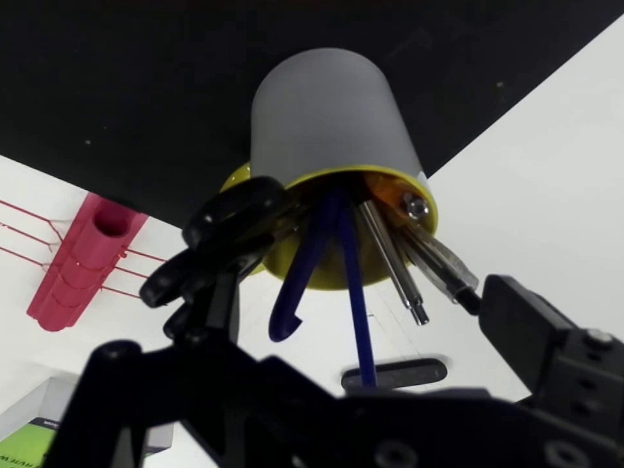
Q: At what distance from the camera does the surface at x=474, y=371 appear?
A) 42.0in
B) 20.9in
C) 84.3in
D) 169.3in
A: B
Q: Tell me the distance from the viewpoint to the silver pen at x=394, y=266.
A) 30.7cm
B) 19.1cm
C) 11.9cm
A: B
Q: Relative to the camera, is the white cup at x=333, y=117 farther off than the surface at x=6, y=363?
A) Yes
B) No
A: B
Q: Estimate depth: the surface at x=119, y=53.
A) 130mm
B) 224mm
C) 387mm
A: B
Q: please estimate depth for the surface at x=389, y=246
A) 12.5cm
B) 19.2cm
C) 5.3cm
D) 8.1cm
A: B
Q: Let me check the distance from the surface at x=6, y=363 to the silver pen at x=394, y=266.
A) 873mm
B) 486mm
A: B
